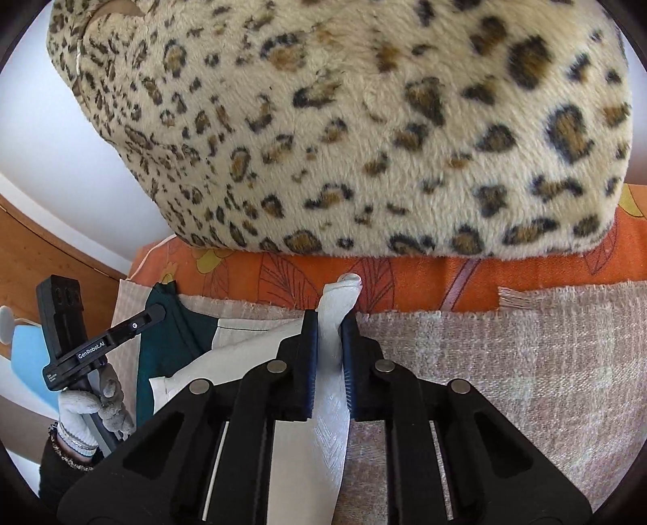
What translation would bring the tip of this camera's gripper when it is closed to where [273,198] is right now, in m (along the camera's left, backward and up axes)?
(0.029, -0.001, 0.067)

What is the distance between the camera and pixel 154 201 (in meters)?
0.198

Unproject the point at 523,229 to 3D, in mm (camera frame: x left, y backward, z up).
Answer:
(-79, -76, 11)

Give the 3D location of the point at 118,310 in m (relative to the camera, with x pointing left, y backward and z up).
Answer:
(0.435, -0.382, -0.116)

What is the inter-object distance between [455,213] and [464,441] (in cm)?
8.0

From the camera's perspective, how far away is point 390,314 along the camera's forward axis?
0.380 ft

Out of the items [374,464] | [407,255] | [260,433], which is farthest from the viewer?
[407,255]

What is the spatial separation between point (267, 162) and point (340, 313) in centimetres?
8.1

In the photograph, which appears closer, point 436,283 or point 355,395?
point 355,395

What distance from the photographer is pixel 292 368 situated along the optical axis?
7.7cm

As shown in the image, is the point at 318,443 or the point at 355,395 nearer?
the point at 355,395

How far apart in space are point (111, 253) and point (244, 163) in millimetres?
1760

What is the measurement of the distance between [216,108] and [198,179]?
0.061 m

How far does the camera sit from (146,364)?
205 millimetres

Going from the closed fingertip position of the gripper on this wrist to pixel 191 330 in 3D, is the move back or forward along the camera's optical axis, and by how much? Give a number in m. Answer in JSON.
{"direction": "forward", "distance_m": 0.056}

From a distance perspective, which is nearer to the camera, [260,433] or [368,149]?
[260,433]

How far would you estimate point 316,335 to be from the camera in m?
0.098

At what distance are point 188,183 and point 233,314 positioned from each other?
0.103 meters

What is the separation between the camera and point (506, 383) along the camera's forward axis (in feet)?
0.240

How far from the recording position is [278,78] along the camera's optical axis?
83mm

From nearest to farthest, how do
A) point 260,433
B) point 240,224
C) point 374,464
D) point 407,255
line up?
point 260,433 → point 374,464 → point 407,255 → point 240,224

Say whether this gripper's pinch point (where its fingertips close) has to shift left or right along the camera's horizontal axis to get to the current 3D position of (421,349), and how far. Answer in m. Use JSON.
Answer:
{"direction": "right", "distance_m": 0.042}

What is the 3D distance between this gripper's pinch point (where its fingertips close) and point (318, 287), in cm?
2.5

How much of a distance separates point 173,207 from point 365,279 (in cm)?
18.0

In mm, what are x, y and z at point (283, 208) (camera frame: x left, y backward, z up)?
(23, -132, 26)

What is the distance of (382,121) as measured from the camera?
80 millimetres

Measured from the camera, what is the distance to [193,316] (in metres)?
0.192
